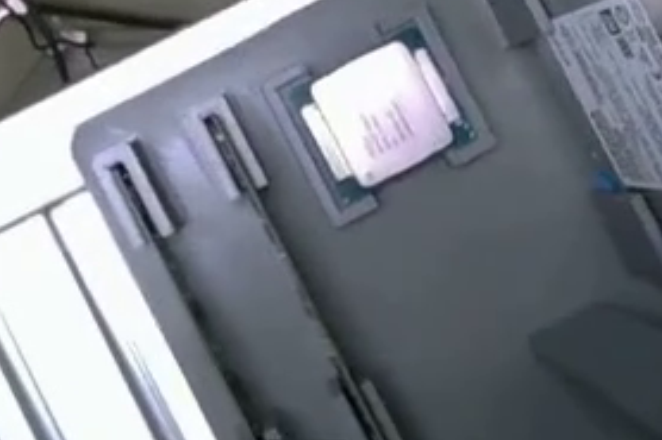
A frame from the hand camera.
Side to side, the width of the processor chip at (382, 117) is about 1.9 in.
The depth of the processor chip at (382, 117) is 12.9 in.
